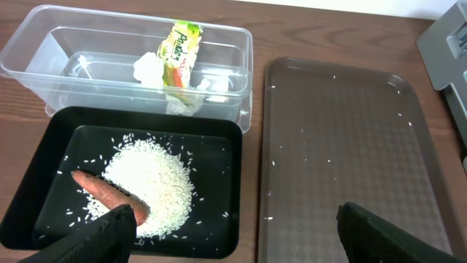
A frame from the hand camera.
required lateral move for the carrot:
Left.
required lateral move for the black tray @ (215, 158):
Left.
the rice separation from fingertips:
27.6 cm.
